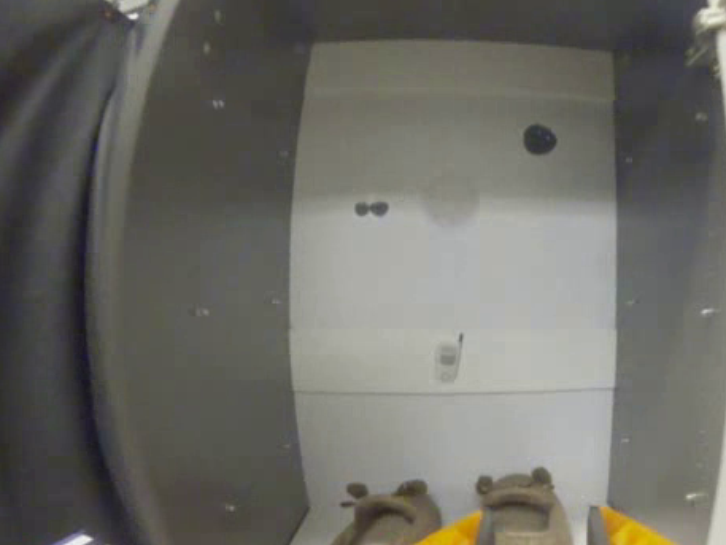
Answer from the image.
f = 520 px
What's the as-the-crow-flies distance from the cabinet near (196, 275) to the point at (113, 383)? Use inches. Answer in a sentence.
The vector from the cabinet near (196, 275) to the point at (113, 383) has a length of 4.5in.
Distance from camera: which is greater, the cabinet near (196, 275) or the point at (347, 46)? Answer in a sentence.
Between the cabinet near (196, 275) and the point at (347, 46), the more distant from the lens is the point at (347, 46).
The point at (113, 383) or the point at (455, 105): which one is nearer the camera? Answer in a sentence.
From the camera's viewpoint, the closer of the point at (113, 383) and the point at (455, 105) is the point at (113, 383).
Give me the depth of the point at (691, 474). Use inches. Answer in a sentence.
The camera is separated from the point at (691, 474) by 11.2in.
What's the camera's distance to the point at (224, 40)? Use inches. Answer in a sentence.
The distance from the camera to the point at (224, 40) is 13.5in.
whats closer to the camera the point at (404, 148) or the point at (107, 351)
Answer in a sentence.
Of the point at (404, 148) and the point at (107, 351), nearest the camera position is the point at (107, 351).
